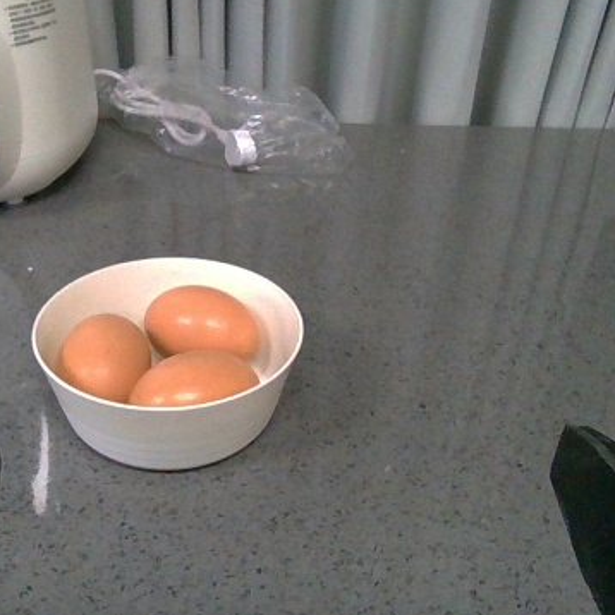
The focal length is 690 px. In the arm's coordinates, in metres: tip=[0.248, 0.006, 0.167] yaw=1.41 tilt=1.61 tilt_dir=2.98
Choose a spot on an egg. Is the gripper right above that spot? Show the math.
Egg: at (200, 377)
Going straight down, the gripper lands: below the image
Gap right in the image ≈ -0.012 m
Gap up in the image ≈ 0.151 m
Image right, in the arm's axes = (cos(yaw), sin(yaw)) = (cos(1.41), sin(1.41)) = (0.160, 0.987)
Image up, in the arm's axes = (-sin(yaw), cos(yaw)) = (-0.987, 0.160)
Move = gap right · image right + gap up · image up = -0.012 · (0.160, 0.987) + 0.151 · (-0.987, 0.160) = (-0.151, 0.012) m
Target = tip + move = (0.248, 0.006) + (-0.151, 0.012) = (0.097, 0.018) m
Distance to move = √((-0.151)² + 0.012²) = 0.151 m
Lined up (within 0.02 m)? 0.151 ≥ 0.02, so no
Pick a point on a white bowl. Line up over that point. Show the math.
White bowl: at (140, 437)
Going straight down, the gripper lands: below the image
Gap right in the image ≈ -0.037 m
Gap up in the image ≈ 0.134 m
Image right, in the arm's axes = (cos(yaw), sin(yaw)) = (cos(1.41), sin(1.41)) = (0.160, 0.987)
Image up, in the arm's axes = (-sin(yaw), cos(yaw)) = (-0.987, 0.160)
Move = gap right · image right + gap up · image up = -0.037 · (0.160, 0.987) + 0.134 · (-0.987, 0.160) = (-0.138, -0.015) m
Target = tip + move = (0.248, 0.006) + (-0.138, -0.015) = (0.110, -0.009) m
Distance to move = √((-0.138)² + (-0.015)²) = 0.139 m
Lined up before the move (within 0.02 m)? 0.139 ≥ 0.02, so no
